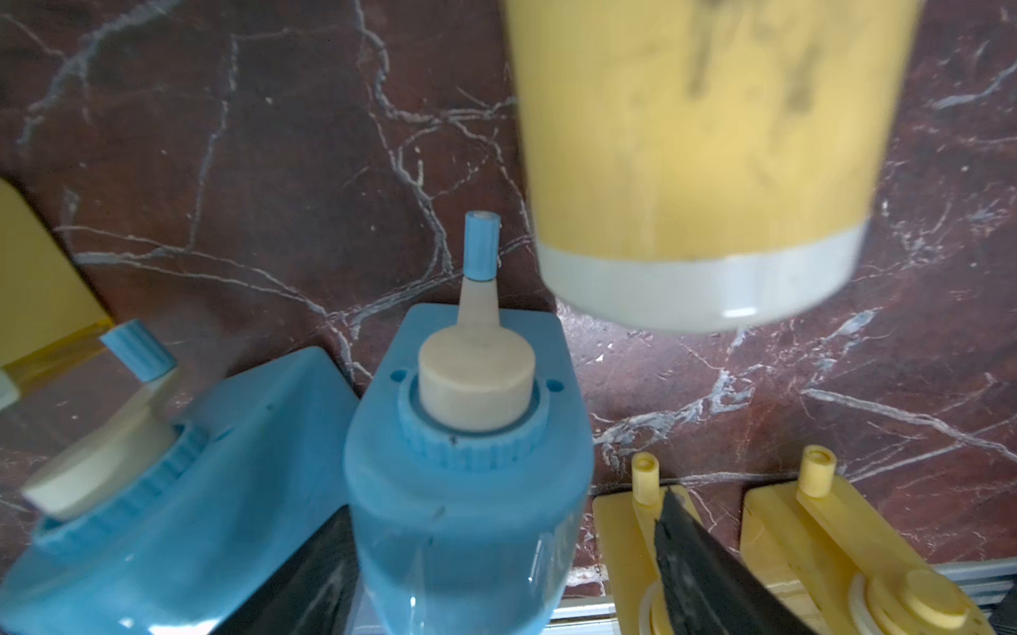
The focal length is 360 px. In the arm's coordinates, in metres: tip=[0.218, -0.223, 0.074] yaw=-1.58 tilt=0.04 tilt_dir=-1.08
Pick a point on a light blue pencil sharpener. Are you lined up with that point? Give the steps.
Light blue pencil sharpener: pixel (471, 442)
Going straight down, the gripper lands at: (508, 518)
Error right in the picture ~ -0.007 m
Error up in the picture ~ 0.037 m
Picture right, in the arm's axes = (cos(yaw), sin(yaw)) = (cos(-1.58), sin(-1.58)) = (-0.009, -1.000)
Picture up, in the arm's axes = (-sin(yaw), cos(yaw)) = (1.000, -0.009)
Move = error right * picture right + error up * picture up = -0.007 * (-0.009, -1.000) + 0.037 * (1.000, -0.009) = (0.037, 0.007) m
New position = tip + move = (0.218, -0.223) + (0.037, 0.007) = (0.255, -0.216) m
Distance to move = sqrt(0.037**2 + 0.007**2) = 0.038 m
Lined up (within 0.02 m)? 0.038 >= 0.02, so no
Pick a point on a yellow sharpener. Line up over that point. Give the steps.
Yellow sharpener: pixel (824, 552)
Going straight down, the gripper lands at: (508, 518)
Error right in the picture ~ 0.130 m
Error up in the picture ~ -0.058 m
Picture right, in the arm's axes = (cos(yaw), sin(yaw)) = (cos(-1.58), sin(-1.58)) = (-0.009, -1.000)
Picture up, in the arm's axes = (-sin(yaw), cos(yaw)) = (1.000, -0.009)
Move = error right * picture right + error up * picture up = 0.130 * (-0.009, -1.000) + (-0.058) * (1.000, -0.009) = (-0.059, -0.129) m
New position = tip + move = (0.218, -0.223) + (-0.059, -0.129) = (0.159, -0.352) m
Distance to move = sqrt((-0.059)**2 + (-0.129)**2) = 0.142 m
Lined up before the move (within 0.02 m)? 0.142 >= 0.02, so no
